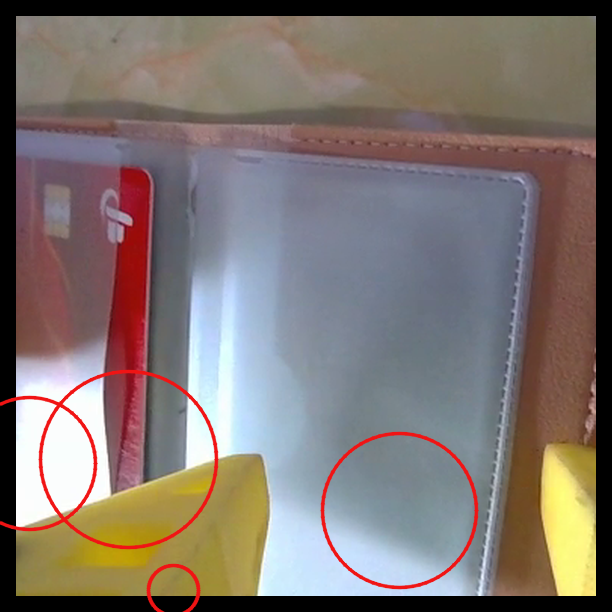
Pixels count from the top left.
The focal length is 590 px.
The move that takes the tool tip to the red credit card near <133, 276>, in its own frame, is 5.6 cm to the left, 1.5 cm up and 4.0 cm forward.
